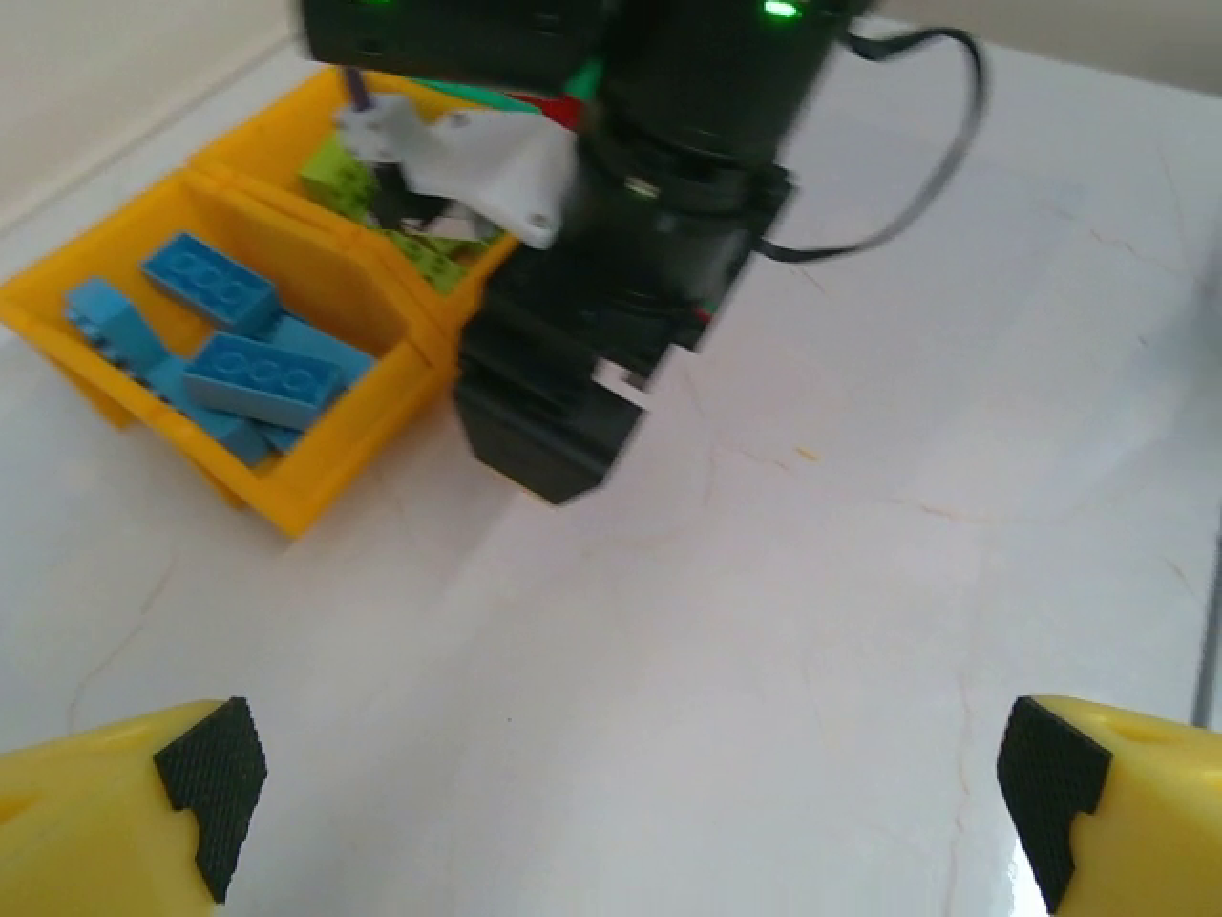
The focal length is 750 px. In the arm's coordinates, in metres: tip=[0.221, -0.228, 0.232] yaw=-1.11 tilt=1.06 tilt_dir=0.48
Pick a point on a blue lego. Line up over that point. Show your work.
Blue lego: pixel (226, 295)
Spot straight below the gripper: (642, 900)
Error right in the image ≈ -0.206 m
Error up in the image ≈ 0.262 m
Image right, in the arm's axes = (cos(yaw), sin(yaw)) = (cos(-1.11), sin(-1.11)) = (0.445, -0.896)
Image up, in the arm's axes = (-sin(yaw), cos(yaw)) = (0.896, 0.445)
Move = error right · image right + error up · image up = -0.206 · (0.445, -0.896) + 0.262 · (0.896, 0.445) = (0.143, 0.301) m
Target = tip + move = (0.221, -0.228) + (0.143, 0.301) = (0.364, 0.073) m
Distance to move = √(0.143² + 0.301²) = 0.333 m
Lined up before moving (within 0.02 m)? 0.333 ≥ 0.02, so no
